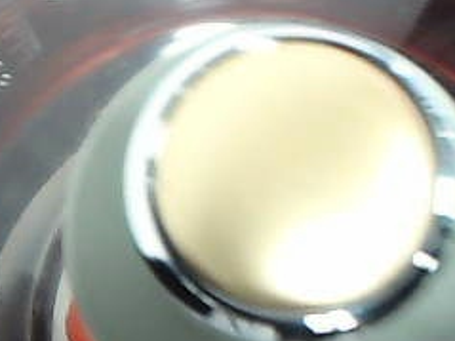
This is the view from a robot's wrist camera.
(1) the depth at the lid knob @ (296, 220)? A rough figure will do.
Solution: About 12 centimetres
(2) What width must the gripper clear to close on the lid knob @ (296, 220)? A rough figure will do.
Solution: About 4 centimetres
